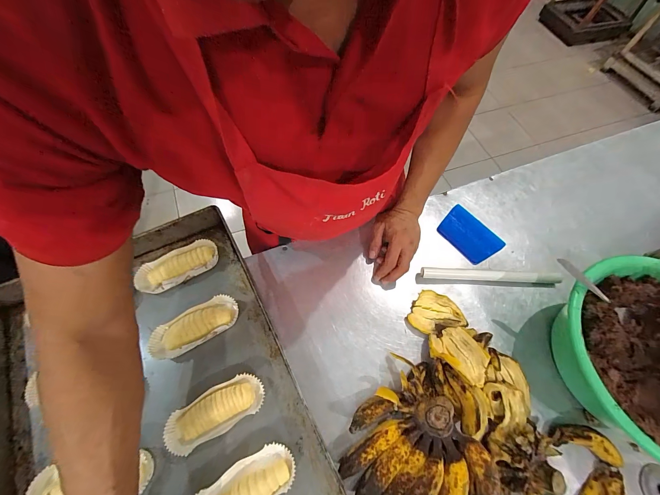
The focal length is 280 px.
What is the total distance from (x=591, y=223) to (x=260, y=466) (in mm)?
856

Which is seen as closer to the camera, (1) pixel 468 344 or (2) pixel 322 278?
(1) pixel 468 344

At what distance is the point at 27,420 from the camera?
435mm

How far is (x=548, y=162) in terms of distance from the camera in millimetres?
749

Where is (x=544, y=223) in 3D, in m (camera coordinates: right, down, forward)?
(0.496, -0.055, 0.657)

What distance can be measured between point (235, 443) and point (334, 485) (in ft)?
0.529

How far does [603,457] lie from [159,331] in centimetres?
74.0

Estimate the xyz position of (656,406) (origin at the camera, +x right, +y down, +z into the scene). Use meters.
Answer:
(0.462, 0.225, 0.401)

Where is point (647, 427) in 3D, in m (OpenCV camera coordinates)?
(0.414, 0.235, 0.370)

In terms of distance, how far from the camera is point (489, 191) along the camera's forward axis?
68.5 centimetres

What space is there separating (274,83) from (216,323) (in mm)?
409

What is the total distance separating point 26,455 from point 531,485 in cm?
73.7

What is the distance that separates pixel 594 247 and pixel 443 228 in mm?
336

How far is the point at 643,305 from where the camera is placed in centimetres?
45.1

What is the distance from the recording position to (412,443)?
0.418m

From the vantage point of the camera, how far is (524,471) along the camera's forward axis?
40.3 centimetres

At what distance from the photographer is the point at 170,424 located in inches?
16.68

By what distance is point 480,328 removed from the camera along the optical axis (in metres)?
0.529

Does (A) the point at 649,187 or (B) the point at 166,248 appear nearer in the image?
(B) the point at 166,248

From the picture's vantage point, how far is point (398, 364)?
499 millimetres
